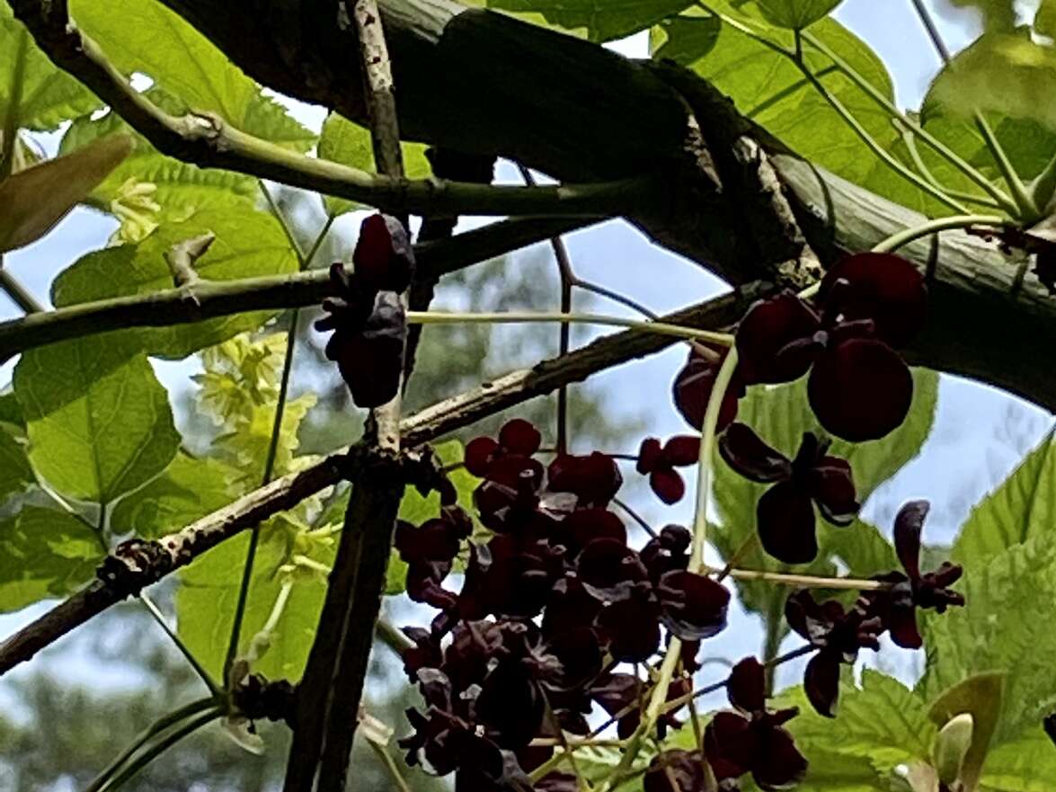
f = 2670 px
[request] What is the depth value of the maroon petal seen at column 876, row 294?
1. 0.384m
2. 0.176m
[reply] 1.
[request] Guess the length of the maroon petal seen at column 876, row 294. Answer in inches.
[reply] 0.6in
